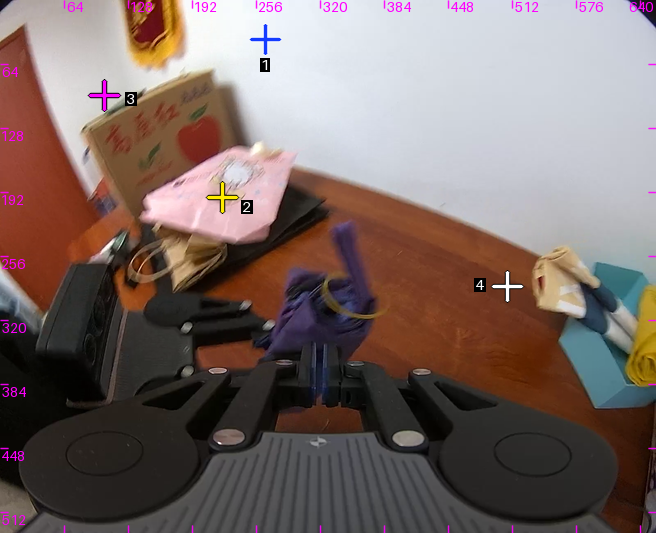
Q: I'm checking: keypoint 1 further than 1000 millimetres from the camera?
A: nope
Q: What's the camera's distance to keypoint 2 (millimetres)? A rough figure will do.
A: around 576 millimetres
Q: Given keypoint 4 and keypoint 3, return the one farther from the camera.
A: keypoint 3
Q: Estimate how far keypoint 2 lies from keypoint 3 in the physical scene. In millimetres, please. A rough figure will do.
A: around 1628 millimetres
